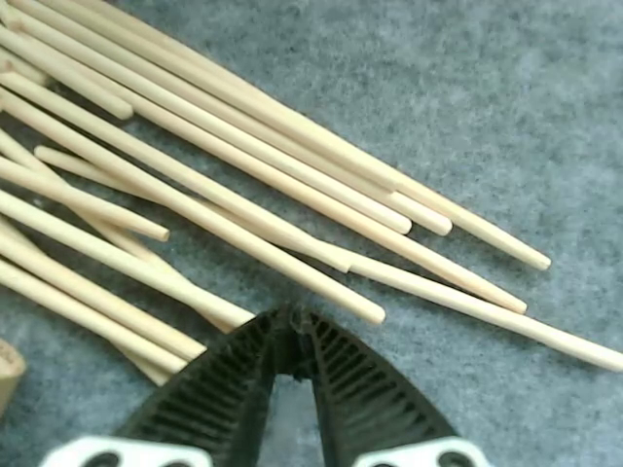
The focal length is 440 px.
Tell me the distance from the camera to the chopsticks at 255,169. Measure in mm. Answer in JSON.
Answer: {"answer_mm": 139}
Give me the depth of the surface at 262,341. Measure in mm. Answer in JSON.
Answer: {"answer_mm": 103}
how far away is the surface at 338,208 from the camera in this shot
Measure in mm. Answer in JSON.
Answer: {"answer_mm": 137}
